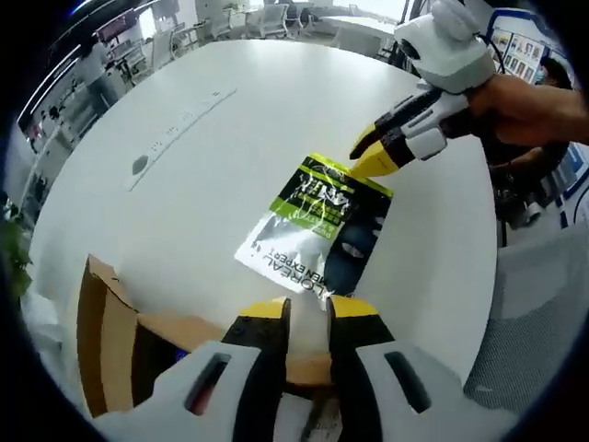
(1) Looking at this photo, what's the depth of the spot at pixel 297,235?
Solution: 0.198 m
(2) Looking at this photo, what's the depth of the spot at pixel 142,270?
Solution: 0.166 m
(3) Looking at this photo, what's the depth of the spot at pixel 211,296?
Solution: 0.165 m
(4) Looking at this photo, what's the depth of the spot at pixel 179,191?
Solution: 0.216 m
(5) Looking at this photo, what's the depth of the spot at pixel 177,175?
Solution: 0.227 m
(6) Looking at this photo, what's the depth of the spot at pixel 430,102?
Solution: 0.130 m
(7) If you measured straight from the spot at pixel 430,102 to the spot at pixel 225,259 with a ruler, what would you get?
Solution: 0.251 m
